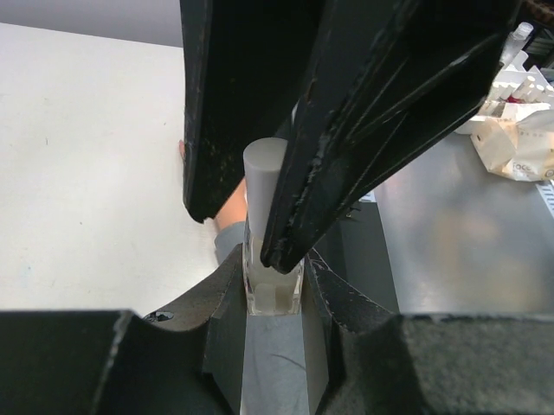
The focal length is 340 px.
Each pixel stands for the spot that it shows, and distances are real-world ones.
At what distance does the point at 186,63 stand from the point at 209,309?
0.067 metres

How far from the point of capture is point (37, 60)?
59.2 cm

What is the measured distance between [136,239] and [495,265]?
528 mm

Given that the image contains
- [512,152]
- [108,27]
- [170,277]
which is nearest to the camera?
[170,277]

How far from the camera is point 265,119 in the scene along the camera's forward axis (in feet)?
0.373

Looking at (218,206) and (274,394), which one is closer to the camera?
(218,206)

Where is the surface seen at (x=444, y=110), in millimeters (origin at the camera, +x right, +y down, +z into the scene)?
(49, -30, 99)

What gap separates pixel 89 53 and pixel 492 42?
0.722 meters

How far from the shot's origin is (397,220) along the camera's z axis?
53.2 centimetres

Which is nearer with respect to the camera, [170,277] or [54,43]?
[170,277]

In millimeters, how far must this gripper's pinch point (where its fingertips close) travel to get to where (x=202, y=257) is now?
317

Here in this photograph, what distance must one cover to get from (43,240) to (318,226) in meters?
0.451

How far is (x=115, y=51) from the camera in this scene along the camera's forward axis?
639mm

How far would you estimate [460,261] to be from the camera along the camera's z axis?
0.511 metres

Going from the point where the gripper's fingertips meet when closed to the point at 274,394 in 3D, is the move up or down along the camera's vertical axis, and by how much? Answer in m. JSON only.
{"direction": "down", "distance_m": 0.163}

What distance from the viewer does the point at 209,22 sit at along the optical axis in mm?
83

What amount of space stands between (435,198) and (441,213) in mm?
32

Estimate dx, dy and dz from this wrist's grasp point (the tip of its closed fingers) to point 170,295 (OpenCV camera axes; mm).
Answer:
(-130, 84, 265)

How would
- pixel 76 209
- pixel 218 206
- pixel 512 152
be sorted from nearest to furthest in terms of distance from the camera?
pixel 218 206
pixel 76 209
pixel 512 152

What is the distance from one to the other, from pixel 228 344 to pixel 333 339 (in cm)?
3.1

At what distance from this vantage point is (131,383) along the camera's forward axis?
0.037 meters

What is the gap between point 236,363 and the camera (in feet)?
0.321

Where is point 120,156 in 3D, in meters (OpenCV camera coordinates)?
(-0.239, -0.084, 0.511)

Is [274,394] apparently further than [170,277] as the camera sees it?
No

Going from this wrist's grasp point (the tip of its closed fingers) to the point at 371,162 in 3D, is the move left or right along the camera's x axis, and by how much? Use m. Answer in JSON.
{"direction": "right", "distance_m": 0.028}

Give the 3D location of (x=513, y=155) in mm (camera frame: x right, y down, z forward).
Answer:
(414, -102, 592)

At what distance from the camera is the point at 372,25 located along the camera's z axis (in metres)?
0.061
